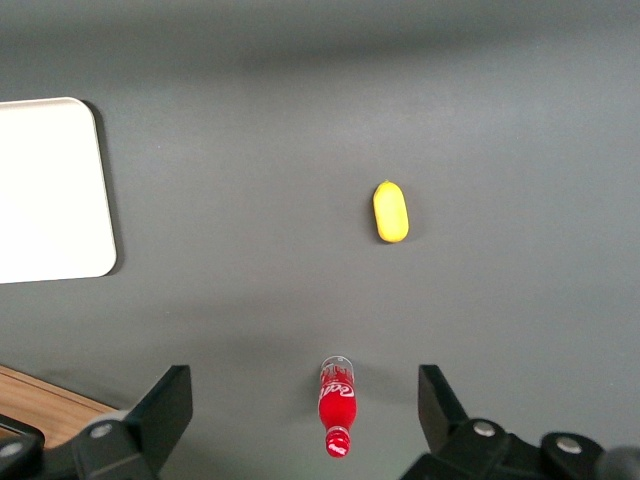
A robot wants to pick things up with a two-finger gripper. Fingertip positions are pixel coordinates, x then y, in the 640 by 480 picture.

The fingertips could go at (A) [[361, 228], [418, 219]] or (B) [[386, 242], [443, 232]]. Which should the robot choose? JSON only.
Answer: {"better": "A", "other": "slips"}

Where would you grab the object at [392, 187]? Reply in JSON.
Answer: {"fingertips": [[367, 216], [410, 208]]}

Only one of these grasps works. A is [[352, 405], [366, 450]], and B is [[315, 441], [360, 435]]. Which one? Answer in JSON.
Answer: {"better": "B", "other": "misses"}

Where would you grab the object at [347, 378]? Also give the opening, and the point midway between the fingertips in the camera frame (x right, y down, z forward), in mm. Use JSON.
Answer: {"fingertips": [[312, 435], [361, 429]], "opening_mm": 58, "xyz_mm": [15, 231, 461]}

